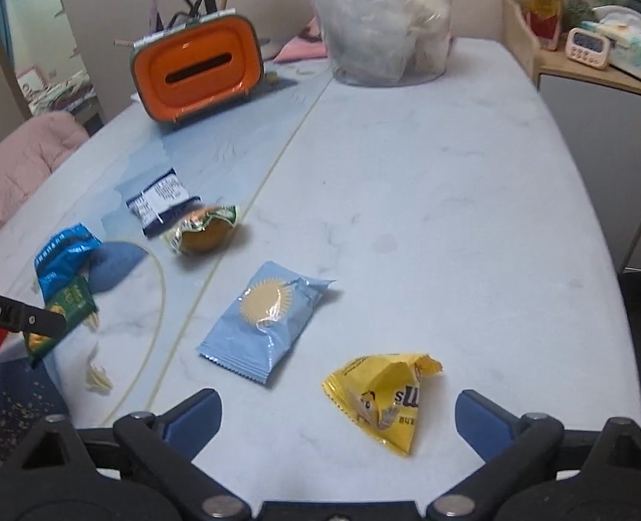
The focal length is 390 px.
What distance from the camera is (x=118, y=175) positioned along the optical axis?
1.587ft

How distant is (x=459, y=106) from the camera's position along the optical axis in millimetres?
449

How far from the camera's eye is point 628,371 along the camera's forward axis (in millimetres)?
178

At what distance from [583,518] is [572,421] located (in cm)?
16.6

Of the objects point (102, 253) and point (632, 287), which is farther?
point (632, 287)

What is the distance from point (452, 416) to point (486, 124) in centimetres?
34.9

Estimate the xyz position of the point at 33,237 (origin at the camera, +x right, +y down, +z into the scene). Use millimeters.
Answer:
(-389, -42, 427)

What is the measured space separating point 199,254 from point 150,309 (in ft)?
0.207

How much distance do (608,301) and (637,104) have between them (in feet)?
1.643

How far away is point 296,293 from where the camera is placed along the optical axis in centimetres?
24.9

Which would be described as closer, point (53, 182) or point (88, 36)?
point (53, 182)

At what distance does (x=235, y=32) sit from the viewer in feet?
1.616

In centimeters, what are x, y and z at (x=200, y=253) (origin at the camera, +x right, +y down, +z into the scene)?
(-10.2, -0.8, 32.3)

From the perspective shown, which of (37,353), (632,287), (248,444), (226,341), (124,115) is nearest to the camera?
(248,444)

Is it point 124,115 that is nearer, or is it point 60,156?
point 124,115

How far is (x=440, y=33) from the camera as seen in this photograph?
480mm

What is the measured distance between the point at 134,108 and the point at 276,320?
703mm

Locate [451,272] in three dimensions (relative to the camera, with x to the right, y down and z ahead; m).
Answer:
(0.090, 0.007, 0.261)

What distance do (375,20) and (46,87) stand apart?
490.1 cm

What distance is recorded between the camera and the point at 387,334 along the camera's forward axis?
23.5 centimetres

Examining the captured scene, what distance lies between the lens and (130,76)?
3.454ft

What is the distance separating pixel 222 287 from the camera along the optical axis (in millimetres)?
289

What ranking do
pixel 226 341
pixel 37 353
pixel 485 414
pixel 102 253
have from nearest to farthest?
pixel 485 414, pixel 226 341, pixel 37 353, pixel 102 253
